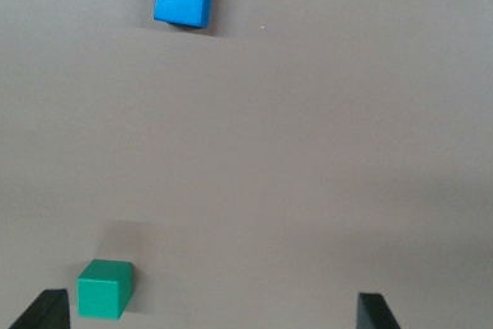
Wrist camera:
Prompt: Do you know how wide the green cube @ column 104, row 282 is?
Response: Roughly 6.3cm.

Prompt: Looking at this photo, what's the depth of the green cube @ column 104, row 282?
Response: Its depth is about 55.2cm.

